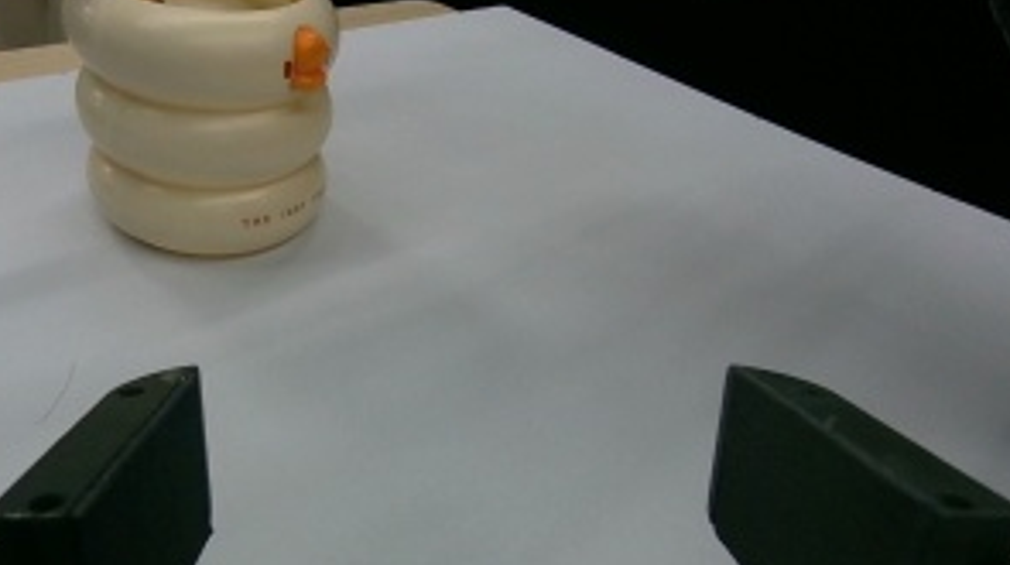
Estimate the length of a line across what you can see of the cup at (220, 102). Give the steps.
Real size ~ 9.7 cm
Endpoints: (77, 102), (330, 102)
Size in pixels = 330 - 77 = 253 px
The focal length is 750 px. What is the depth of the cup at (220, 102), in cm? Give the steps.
Depth = focal length * real size / size in pixels = 750 * 9.7 / 253 = 28.8 cm
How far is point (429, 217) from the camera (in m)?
0.368
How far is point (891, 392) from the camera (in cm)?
31.6
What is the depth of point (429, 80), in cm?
50.5
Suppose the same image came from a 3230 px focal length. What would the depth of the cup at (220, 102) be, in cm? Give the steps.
Depth = focal length * real size / size in pixels = 3230 * 9.7 / 253 = 123.8 cm
